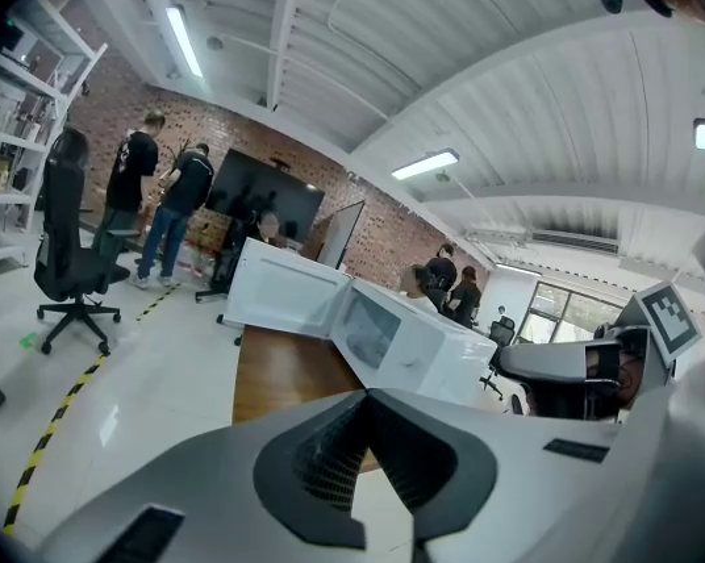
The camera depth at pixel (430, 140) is 2.27 m.
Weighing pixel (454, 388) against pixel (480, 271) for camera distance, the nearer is pixel (454, 388).
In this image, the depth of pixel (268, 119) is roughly 2.48 m.
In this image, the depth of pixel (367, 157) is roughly 3.23 m.
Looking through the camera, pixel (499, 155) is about 1.89 m away.
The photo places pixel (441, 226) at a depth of 4.45 m.
